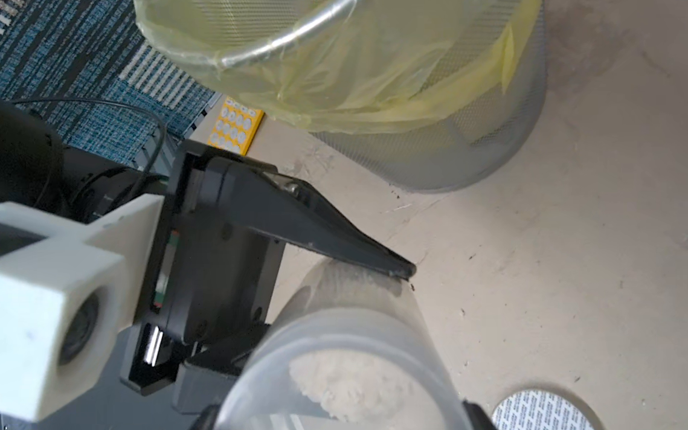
(1) distance camera the spot at <324, 43>
Report lengths in millimetres. Digits only.
Solution: 182
(2) Which is nearest the camera out of the spot at <59, 258> and the spot at <266, 175>?
Solution: spot at <59, 258>
(3) What's the distance to the spot at <48, 55> from the camera position? Report lengths in millimetres. Digits only.
Solution: 568
(4) How far back from the lens is the spot at <518, 375>? Report lengths in millimetres. Digits only.
Solution: 354
(5) Work out which of the spot at <516, 42> and the spot at <86, 105> is closer to the camera.
Solution: spot at <516, 42>
